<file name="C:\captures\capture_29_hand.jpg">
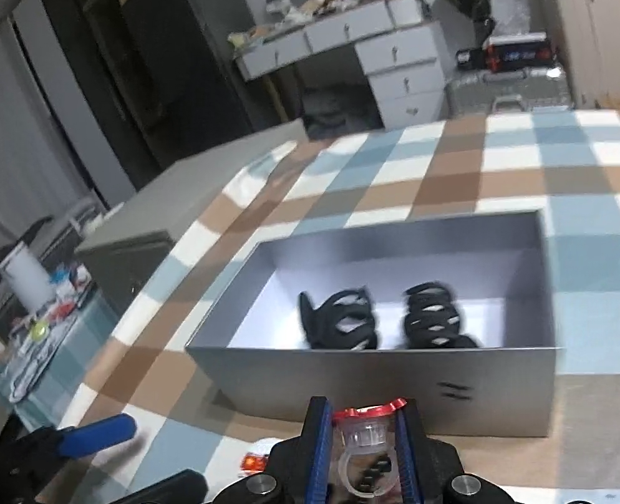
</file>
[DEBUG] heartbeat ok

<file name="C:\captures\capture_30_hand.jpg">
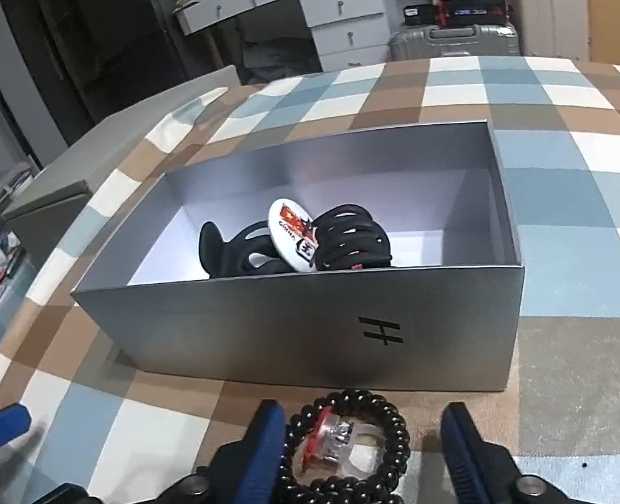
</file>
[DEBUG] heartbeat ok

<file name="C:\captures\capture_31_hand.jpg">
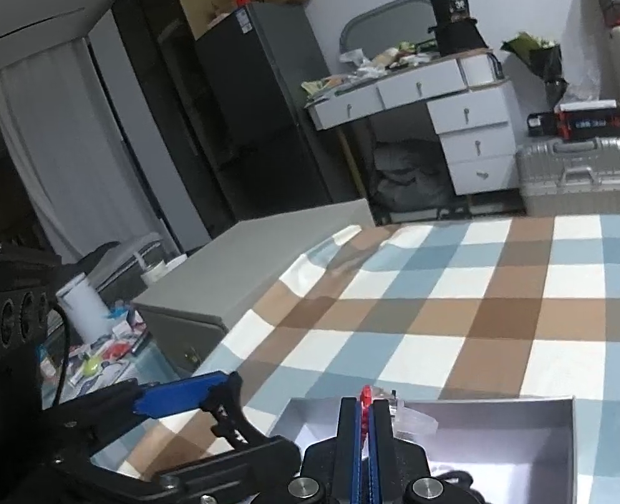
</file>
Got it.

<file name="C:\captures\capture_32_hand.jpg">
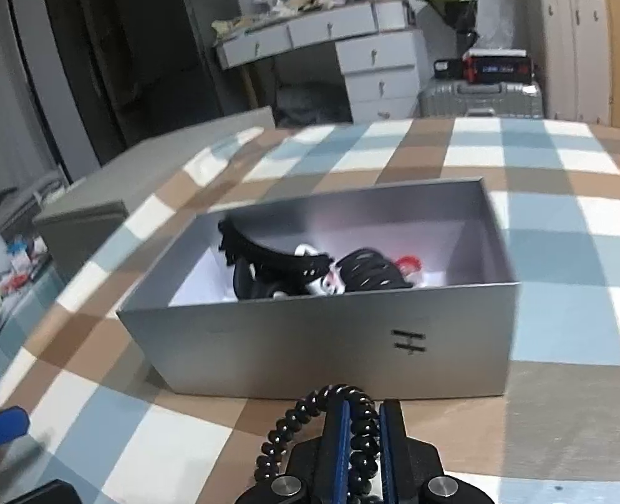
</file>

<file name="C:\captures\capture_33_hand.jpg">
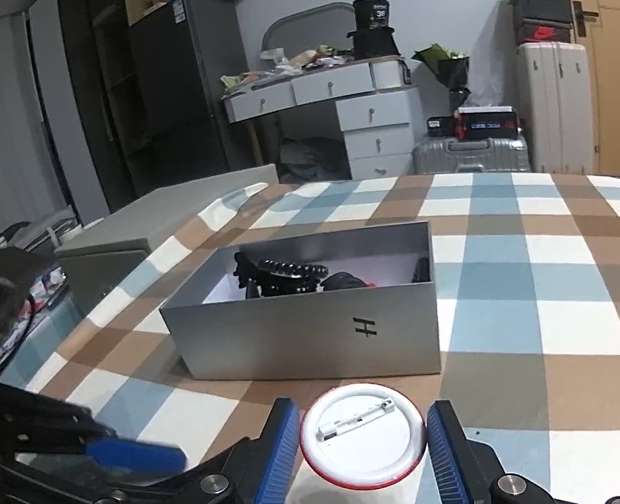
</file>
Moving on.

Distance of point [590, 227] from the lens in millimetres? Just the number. 337
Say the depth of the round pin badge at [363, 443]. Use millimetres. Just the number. 111
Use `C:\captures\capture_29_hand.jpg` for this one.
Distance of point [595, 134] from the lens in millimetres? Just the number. 349
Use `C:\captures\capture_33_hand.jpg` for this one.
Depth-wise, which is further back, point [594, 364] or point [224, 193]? point [224, 193]
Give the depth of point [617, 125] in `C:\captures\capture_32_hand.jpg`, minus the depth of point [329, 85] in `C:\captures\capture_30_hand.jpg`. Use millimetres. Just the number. 1059
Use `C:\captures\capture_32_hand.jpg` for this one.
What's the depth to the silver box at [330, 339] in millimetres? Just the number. 148
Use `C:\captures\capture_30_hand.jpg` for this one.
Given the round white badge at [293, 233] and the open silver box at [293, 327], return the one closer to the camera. open silver box
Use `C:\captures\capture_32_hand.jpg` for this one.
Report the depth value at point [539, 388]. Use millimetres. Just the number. 143
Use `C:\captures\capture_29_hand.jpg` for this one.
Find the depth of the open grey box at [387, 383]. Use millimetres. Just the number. 150
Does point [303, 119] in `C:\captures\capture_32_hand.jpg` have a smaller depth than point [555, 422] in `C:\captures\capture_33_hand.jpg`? no
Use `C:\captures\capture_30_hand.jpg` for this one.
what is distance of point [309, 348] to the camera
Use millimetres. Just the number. 133
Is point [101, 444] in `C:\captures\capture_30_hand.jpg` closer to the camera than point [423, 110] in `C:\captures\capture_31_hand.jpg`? yes
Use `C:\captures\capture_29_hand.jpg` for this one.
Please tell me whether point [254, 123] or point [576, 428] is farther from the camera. point [254, 123]
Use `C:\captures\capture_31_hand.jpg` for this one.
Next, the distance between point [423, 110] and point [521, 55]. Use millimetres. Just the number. 658
